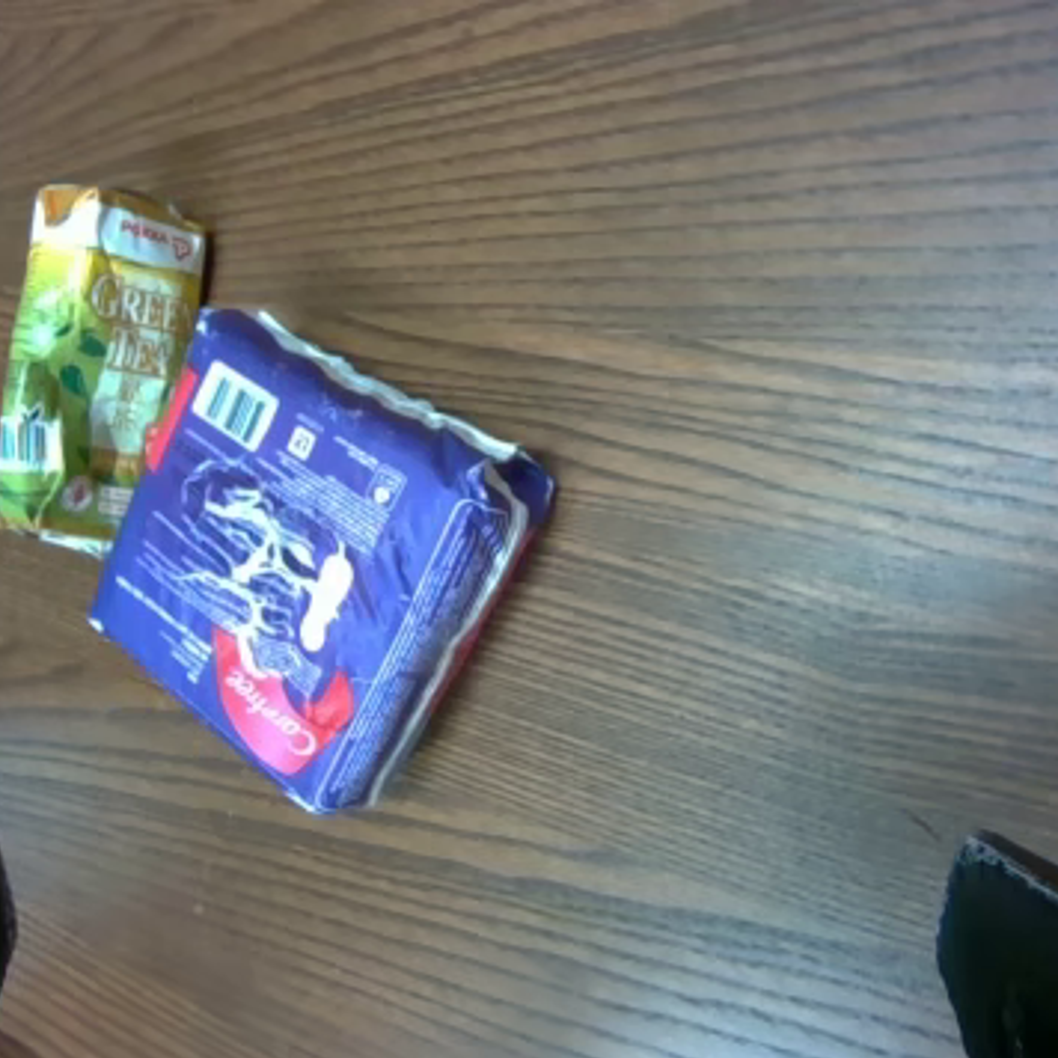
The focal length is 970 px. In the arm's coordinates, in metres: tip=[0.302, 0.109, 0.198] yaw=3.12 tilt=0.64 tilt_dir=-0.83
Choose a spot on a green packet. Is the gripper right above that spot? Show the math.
Green packet: pixel (111, 283)
Going straight down, the gripper lands at: (805, 664)
Offset right in the image ~ -0.243 m
Offset up in the image ~ 0.132 m
Image right, in the arm's axes = (cos(yaw), sin(yaw)) = (cos(3.12), sin(3.12)) = (-1.000, 0.022)
Image up, in the arm's axes = (-sin(yaw), cos(yaw)) = (-0.022, -1.000)
Move = offset right * image right + offset up * image up = -0.243 * (-1.000, 0.022) + 0.132 * (-0.022, -1.000) = (0.240, -0.137) m
Goal = tip + move = (0.302, 0.109) + (0.240, -0.137) = (0.542, -0.028) m
Length of the move = sqrt(0.240**2 + (-0.137)**2) = 0.276 m
Lined up (within 0.02 m)? 0.276 >= 0.02, so no
